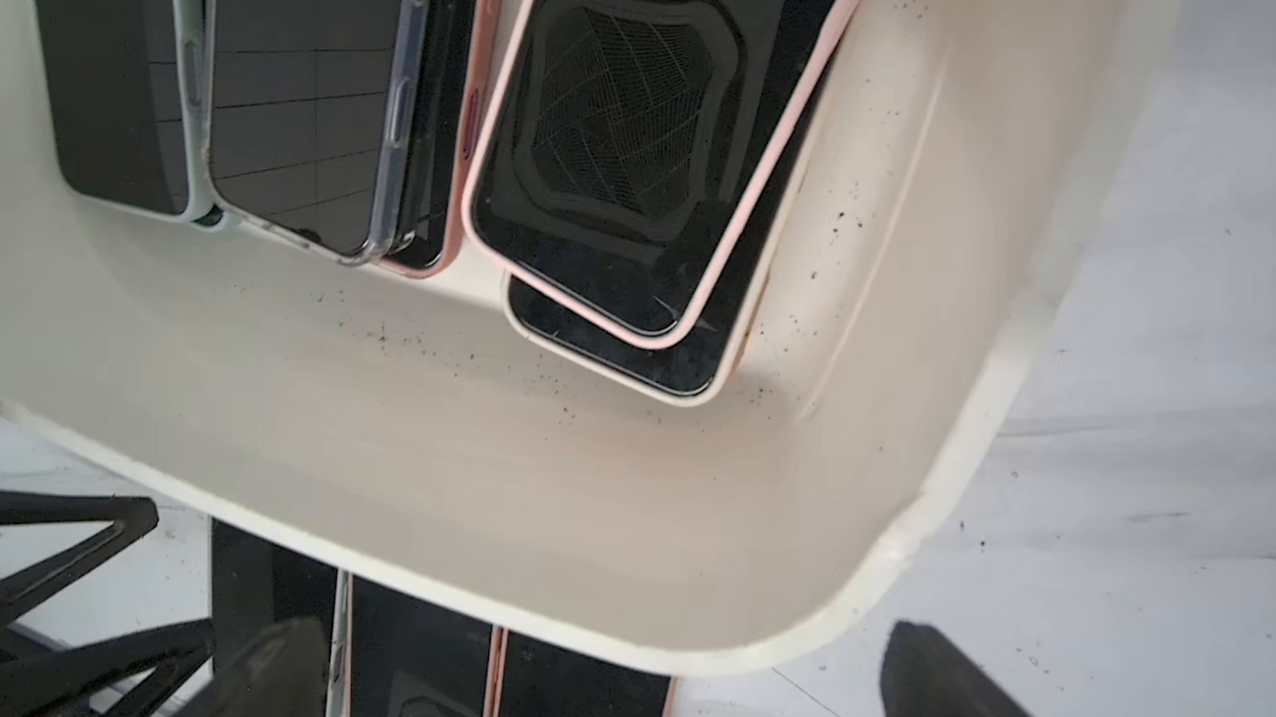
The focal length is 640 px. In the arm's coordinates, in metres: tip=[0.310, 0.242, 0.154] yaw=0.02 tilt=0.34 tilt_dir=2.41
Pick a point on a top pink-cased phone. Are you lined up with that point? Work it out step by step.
Top pink-cased phone: pixel (839, 16)
Spot straight below the gripper: (693, 396)
Offset right in the image ~ 0.032 m
Offset up in the image ~ 0.096 m
Image right, in the arm's axes = (cos(yaw), sin(yaw)) = (cos(0.02), sin(0.02)) = (1.000, 0.020)
Image up, in the arm's axes = (-sin(yaw), cos(yaw)) = (-0.020, 1.000)
Move = offset right * image right + offset up * image up = 0.032 * (1.000, 0.020) + 0.096 * (-0.020, 1.000) = (0.030, 0.097) m
New position = tip + move = (0.310, 0.242) + (0.030, 0.097) = (0.340, 0.339) m
Distance to move = sqrt(0.030**2 + 0.097**2) = 0.102 m
Lined up (within 0.02 m)? 0.102 >= 0.02, so no
